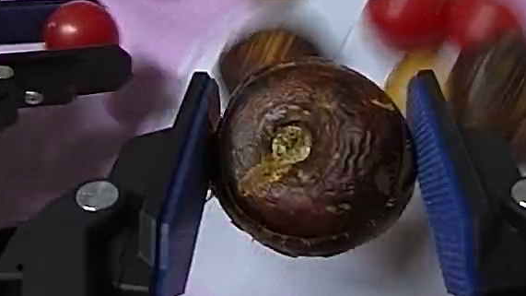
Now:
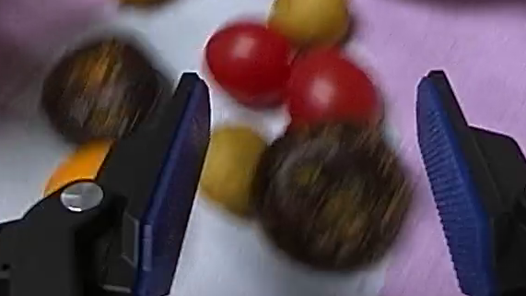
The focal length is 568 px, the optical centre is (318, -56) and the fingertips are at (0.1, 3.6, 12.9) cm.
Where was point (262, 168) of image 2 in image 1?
[456, 84]
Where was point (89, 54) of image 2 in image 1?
[258, 36]
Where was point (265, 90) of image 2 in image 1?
[426, 33]
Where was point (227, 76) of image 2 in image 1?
[392, 28]
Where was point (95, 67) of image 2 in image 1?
[267, 45]
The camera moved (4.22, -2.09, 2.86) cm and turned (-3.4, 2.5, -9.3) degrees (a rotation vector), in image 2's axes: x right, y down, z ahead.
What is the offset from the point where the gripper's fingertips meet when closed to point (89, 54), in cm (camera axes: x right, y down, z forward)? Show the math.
Match in image 1: (258, 36)
Lens distortion: too large to triangulate
Depth: about 17.6 cm
Right of the camera: about -7.6 cm
Down from the camera: about 3.7 cm
Offset = (right, down, depth) - fingertips = (-7.6, 3.7, 17.6) - (0.1, 3.6, 12.9) = (-7.7, 0.1, 4.7) cm
Between the fingers? no
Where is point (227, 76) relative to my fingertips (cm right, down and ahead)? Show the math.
Match in image 1: (392, 28)
Lens distortion: small
Corrected for the turn = (392, 28) rotated by (3.4, -2.5, 9.3) degrees = (355, 2)
Disparity in x = 355 - 227 = 128 px
Pixels from centre = 355 - 318 = 37 px
Depth = (focal length * move right - pixels from centre * move ahead) / disparity = (568 * 4.22 - 37 * 2.86) / 128 = (2396.96 - 105.82) / 128 = 2291.14 / 128 = 17.9 cm
Right of the camera = (x - centre x) * depth / focal length = (227 - 318) * 17.9 / 568 = -2.9 cm
Down from the camera = (y - centre y) * depth / focal length = (76 - (-56)) * 17.9 / 568 = 4.2 cm
Offset = (right, down, depth) - fingertips = (-2.9, 4.2, 17.9) - (0.1, 3.6, 12.9) = (-3.0, 0.6, 5.0) cm
Between the fingers? no
